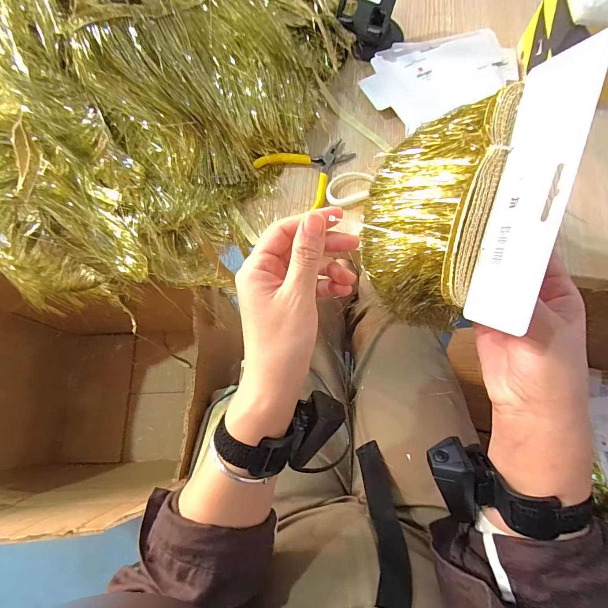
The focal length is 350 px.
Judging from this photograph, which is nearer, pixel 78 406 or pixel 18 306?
pixel 18 306

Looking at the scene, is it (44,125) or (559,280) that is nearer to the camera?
(559,280)

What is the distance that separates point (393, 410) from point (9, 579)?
5.673ft

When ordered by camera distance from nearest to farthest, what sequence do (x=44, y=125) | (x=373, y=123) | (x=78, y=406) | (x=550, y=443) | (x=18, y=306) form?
(x=550, y=443) → (x=44, y=125) → (x=373, y=123) → (x=18, y=306) → (x=78, y=406)

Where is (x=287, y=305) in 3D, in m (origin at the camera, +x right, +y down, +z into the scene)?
(-0.011, 0.001, 0.240)

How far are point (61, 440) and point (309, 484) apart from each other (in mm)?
906

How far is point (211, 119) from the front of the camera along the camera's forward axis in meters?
0.372

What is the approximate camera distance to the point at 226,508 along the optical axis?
27.4 cm

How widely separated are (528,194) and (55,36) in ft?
1.416

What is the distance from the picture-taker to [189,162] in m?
0.371

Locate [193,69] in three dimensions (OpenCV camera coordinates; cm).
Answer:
(-11.3, -23.9, 36.0)

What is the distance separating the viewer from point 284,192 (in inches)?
16.21

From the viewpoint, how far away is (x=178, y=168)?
0.368m

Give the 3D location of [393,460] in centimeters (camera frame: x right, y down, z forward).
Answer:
(11.8, 20.6, 46.4)

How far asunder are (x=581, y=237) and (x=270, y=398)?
39.5 cm

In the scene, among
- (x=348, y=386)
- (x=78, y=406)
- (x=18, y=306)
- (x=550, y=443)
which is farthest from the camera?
(x=78, y=406)

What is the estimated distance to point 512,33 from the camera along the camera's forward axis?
19.27 inches

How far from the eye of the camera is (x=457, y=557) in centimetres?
29.2

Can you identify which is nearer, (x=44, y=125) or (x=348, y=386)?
(x=44, y=125)

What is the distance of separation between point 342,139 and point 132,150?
0.240 meters

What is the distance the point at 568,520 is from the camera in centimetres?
24.5

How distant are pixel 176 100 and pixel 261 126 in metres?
0.089

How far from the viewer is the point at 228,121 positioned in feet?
1.247
